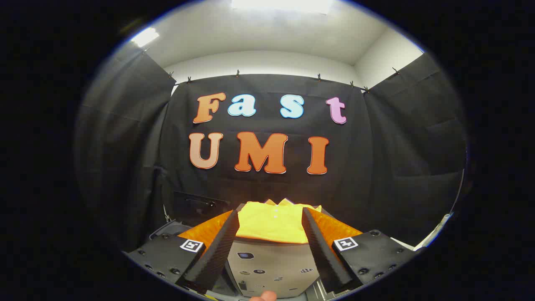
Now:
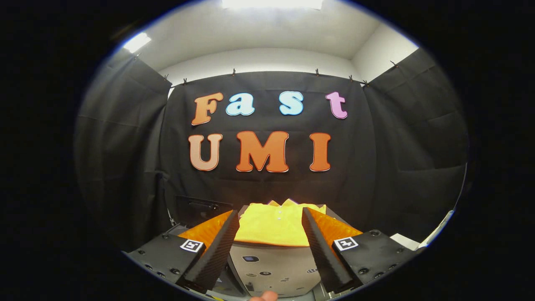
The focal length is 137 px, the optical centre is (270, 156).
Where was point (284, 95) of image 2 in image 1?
[286, 99]
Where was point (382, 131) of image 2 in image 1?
[379, 136]
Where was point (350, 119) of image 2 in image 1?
[349, 125]
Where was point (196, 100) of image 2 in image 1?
[199, 99]
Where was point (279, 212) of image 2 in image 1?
[276, 210]
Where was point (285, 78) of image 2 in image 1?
[288, 82]
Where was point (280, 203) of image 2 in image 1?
[276, 202]
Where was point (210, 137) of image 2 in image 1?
[210, 135]
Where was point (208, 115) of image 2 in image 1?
[210, 114]
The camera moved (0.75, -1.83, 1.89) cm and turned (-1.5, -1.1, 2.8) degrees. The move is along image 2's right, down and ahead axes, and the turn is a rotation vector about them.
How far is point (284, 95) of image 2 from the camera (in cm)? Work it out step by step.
Same point in image 1: (286, 99)
Lens distortion: too large to triangulate
Depth: about 100.3 cm
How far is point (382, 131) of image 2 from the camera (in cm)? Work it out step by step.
Same point in image 1: (379, 136)
Lens distortion: too large to triangulate
Depth: about 86.8 cm
